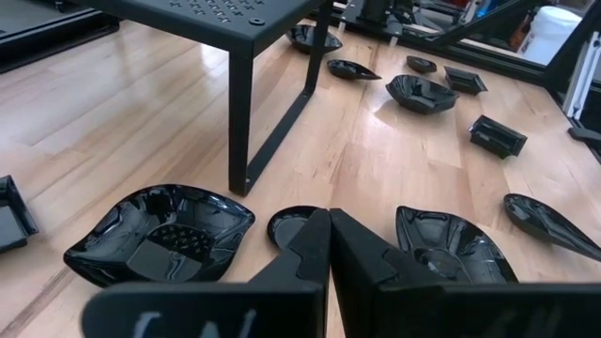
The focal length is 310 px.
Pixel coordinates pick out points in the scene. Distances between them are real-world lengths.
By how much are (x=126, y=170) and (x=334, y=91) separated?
28.0cm

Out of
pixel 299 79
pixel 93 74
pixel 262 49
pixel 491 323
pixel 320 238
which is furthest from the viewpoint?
pixel 299 79

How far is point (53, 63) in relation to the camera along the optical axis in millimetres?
361

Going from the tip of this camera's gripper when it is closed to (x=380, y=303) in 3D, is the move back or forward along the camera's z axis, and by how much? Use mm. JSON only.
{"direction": "back", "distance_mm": 55}

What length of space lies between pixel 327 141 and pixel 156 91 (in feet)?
0.680

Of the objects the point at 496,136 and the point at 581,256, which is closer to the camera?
the point at 581,256

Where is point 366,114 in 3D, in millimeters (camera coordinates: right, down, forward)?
(83, -76, 396)

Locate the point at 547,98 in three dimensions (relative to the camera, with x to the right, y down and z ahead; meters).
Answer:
(0.451, -0.138, 0.554)

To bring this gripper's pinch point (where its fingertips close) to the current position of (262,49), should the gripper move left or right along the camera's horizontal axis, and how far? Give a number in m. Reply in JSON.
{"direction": "left", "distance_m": 0.034}

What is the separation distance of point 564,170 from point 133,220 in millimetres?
484

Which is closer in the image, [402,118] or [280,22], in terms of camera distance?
[280,22]

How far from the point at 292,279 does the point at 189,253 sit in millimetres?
159

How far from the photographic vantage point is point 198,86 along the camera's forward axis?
375 millimetres

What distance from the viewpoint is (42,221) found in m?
0.214

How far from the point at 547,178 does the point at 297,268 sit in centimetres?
42.2

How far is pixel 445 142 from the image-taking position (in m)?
0.382

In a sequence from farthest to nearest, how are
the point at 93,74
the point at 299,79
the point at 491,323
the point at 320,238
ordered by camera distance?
the point at 299,79 > the point at 93,74 > the point at 320,238 > the point at 491,323

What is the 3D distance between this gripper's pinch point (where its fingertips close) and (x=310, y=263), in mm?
44

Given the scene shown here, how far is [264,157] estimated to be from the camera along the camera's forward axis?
30.3 cm

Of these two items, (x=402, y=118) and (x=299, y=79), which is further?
(x=299, y=79)

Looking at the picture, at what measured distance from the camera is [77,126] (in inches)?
11.42

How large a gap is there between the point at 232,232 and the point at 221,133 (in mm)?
144

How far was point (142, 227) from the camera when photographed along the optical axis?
19.8 centimetres

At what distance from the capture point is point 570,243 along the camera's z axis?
0.270 m

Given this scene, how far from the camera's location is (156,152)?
282mm

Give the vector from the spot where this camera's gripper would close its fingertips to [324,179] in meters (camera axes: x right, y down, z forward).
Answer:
(0.011, -0.012, 0.185)

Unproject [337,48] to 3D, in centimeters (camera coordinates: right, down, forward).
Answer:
(5.8, -20.9, 50.9)
